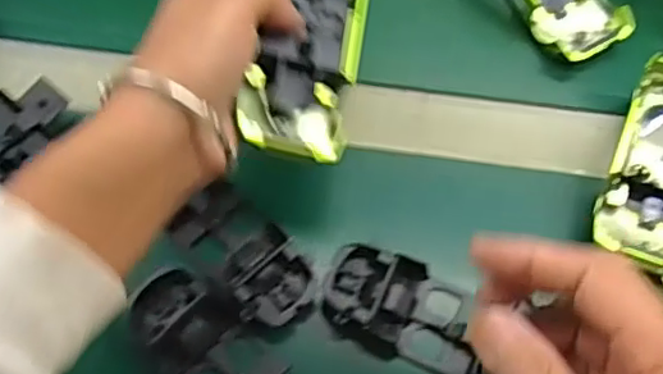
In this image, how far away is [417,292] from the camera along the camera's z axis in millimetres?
374

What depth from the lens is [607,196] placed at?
380 mm

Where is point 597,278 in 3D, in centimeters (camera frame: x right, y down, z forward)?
(9.1, 3.1, 25.2)

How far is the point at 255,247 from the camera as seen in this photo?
0.381m

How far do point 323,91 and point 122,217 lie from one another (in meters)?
0.126

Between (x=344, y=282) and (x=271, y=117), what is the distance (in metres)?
0.091

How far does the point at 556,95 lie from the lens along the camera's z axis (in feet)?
1.487

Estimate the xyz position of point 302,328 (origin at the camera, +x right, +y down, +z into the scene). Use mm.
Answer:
(-15, 72, 373)

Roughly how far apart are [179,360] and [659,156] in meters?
0.283

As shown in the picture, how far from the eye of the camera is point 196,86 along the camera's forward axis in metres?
0.293

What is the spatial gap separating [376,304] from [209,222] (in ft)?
0.325

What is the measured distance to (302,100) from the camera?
354 millimetres

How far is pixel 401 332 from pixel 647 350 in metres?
0.148

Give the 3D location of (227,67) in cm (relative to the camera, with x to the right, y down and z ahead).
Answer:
(-4.4, -5.1, 30.5)

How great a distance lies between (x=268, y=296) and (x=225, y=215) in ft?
0.167

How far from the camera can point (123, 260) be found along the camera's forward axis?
0.960ft

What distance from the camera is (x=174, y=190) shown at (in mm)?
297

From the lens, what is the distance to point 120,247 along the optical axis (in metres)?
0.289
